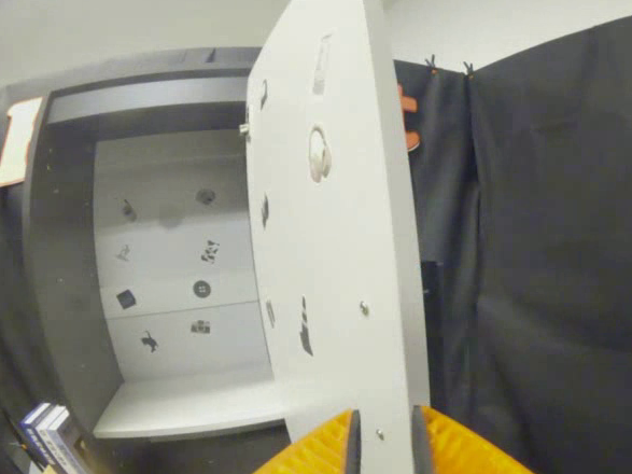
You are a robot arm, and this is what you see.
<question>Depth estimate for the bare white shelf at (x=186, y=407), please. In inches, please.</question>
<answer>~19.8 in</answer>
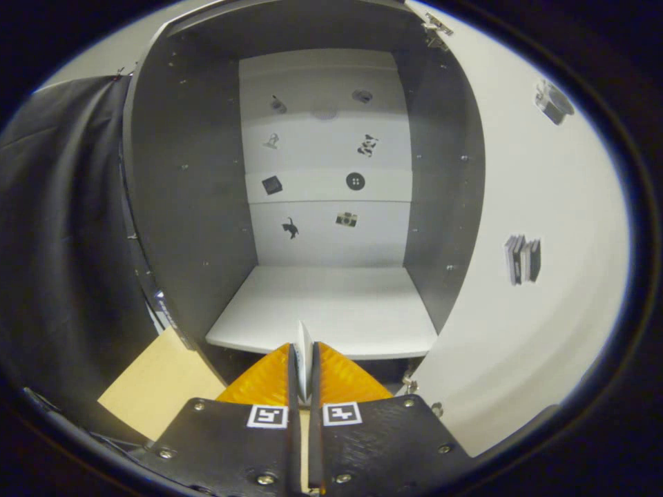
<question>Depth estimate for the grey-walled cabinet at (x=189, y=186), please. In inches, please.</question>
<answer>~9.7 in</answer>
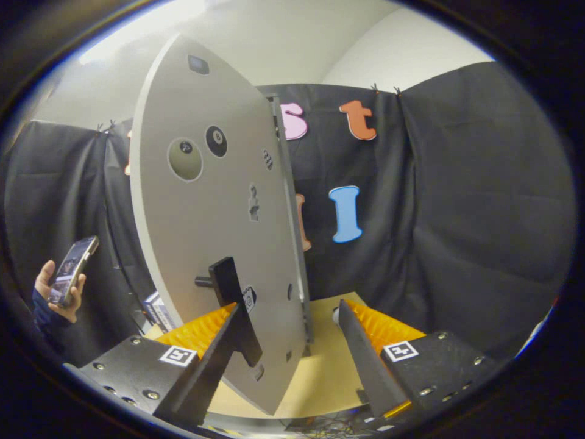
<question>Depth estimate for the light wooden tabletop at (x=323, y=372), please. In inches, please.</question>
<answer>~18.2 in</answer>
